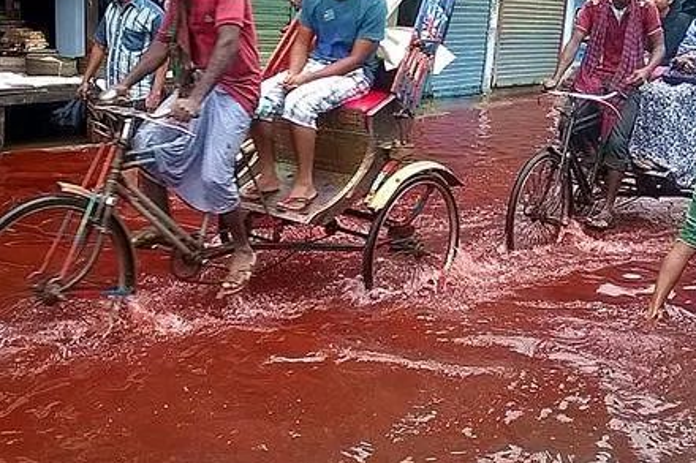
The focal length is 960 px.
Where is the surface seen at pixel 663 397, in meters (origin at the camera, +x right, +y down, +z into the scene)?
(1.49, 0.78, 4.59)

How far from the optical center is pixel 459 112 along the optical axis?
15303 millimetres

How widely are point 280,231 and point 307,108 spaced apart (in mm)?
1062

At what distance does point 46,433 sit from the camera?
12.4 ft

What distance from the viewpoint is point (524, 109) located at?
54.5 ft

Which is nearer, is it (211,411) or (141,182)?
(211,411)

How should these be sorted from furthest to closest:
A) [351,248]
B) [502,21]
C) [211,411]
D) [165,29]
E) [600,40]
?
[502,21] → [600,40] → [351,248] → [165,29] → [211,411]

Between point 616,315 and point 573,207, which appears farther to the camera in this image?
point 573,207

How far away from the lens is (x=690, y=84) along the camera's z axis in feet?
24.7

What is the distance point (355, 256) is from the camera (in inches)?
260

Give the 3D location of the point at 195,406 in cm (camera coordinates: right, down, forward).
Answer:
(-66, 76, 415)

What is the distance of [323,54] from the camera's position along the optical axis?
5722mm

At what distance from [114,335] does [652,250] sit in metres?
4.42

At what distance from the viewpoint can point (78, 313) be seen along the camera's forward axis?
15.4 ft

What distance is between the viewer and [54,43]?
10.8 metres

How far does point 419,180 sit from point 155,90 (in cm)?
177

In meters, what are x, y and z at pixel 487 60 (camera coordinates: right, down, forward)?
(2.61, -3.19, 18.03)

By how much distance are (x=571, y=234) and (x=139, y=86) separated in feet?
11.2

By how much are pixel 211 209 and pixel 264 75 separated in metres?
1.38

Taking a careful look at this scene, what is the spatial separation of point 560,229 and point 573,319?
1739 mm

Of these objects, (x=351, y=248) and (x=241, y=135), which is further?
(x=351, y=248)

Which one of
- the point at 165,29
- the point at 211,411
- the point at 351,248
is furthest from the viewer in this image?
the point at 351,248

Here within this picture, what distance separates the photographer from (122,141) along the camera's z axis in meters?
4.50
